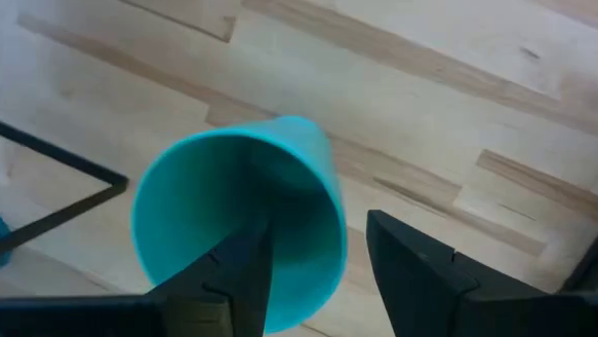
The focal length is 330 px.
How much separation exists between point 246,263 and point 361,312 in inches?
8.71

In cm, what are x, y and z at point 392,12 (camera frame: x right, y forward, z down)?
(5.8, 20.7, -9.7)

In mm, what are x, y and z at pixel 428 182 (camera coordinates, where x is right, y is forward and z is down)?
(88, 229, 9)

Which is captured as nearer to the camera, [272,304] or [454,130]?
[272,304]

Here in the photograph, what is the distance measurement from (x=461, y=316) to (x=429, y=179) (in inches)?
7.05

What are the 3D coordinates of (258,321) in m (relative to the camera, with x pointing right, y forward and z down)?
(-0.010, 0.082, 0.038)

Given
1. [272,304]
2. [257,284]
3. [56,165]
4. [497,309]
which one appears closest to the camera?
[497,309]

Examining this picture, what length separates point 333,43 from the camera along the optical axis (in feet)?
0.708

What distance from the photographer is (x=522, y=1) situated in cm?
19.6

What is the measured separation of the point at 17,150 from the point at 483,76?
35.2 centimetres

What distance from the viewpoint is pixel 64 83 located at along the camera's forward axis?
0.814 ft

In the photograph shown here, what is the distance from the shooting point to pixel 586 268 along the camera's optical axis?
0.223m

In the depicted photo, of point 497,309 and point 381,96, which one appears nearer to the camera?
point 497,309

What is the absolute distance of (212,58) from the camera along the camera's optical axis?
22.9 cm

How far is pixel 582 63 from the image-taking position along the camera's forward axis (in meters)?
0.200

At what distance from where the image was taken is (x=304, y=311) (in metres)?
0.108

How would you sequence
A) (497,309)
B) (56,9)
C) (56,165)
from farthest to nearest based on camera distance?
(56,165) → (56,9) → (497,309)

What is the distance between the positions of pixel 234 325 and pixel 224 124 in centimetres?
19.5

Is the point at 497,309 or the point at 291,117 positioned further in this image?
the point at 291,117

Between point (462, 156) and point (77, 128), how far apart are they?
11.14 inches

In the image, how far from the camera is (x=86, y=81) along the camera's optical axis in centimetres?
24.5

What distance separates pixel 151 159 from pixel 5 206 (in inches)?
5.79

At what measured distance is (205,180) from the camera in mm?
152
